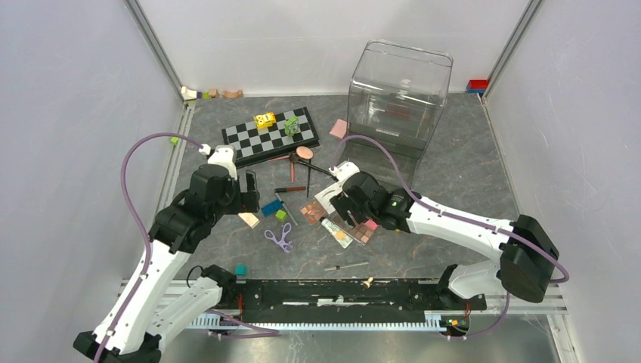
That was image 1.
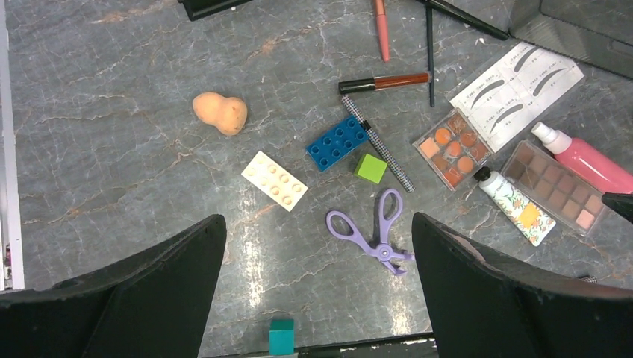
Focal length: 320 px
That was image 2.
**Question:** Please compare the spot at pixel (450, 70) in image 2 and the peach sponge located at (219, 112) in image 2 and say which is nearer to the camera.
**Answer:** the peach sponge located at (219, 112) in image 2

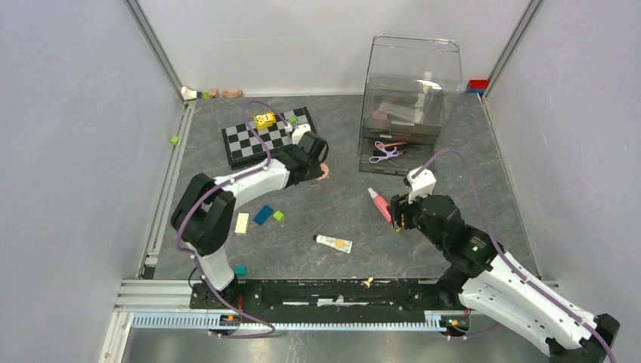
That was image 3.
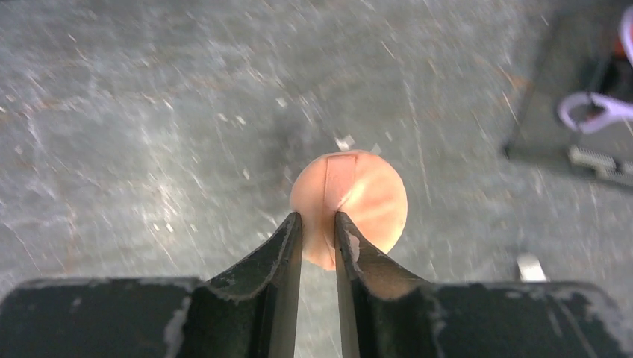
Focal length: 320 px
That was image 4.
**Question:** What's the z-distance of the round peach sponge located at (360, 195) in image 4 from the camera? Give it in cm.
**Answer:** 14.1 cm

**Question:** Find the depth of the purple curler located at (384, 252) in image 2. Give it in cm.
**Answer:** 34.3 cm

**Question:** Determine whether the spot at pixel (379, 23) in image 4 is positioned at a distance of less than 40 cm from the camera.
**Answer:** yes

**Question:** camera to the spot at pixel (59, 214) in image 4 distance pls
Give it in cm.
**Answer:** 17.8 cm

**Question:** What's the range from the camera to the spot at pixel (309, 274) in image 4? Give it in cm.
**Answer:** 21.7 cm

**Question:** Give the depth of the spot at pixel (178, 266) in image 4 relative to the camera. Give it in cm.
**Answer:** 19.7 cm

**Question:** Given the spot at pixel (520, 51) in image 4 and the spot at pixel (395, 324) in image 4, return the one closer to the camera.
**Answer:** the spot at pixel (395, 324) in image 4

